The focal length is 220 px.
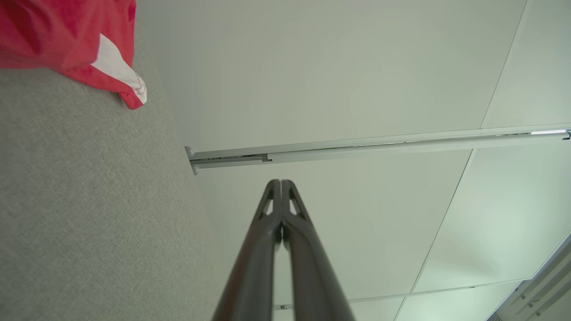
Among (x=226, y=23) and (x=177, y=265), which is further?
(x=226, y=23)

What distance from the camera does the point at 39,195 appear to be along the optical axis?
0.130 m

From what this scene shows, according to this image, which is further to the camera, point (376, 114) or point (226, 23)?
point (376, 114)

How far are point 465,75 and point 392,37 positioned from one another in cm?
26.5

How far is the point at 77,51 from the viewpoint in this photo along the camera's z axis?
0.424ft

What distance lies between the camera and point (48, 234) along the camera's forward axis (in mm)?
133

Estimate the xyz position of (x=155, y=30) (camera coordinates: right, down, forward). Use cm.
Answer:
(-32.9, -31.5, 55.9)

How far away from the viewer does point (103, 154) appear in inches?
7.41

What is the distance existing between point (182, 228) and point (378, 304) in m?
1.343

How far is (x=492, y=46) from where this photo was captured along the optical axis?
593 mm

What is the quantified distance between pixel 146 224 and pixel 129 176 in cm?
5.7

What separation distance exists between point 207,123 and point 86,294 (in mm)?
578

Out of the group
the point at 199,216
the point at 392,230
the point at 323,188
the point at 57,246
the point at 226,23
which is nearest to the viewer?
the point at 57,246

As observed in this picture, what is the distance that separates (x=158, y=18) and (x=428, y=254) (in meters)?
1.360

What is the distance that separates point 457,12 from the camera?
0.554 meters

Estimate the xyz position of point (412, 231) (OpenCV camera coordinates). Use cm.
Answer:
(55.6, 33.9, 94.2)

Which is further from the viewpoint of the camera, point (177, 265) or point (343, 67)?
point (343, 67)

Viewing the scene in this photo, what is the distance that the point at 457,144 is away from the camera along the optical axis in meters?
0.730

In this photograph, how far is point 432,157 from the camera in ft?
2.516

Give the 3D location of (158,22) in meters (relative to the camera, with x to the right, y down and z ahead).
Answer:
(-0.318, -0.331, 0.551)

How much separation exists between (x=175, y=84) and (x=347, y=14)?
1.646 ft

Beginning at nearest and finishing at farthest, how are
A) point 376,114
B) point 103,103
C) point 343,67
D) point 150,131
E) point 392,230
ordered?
point 103,103, point 150,131, point 343,67, point 376,114, point 392,230

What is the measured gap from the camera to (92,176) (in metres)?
0.173
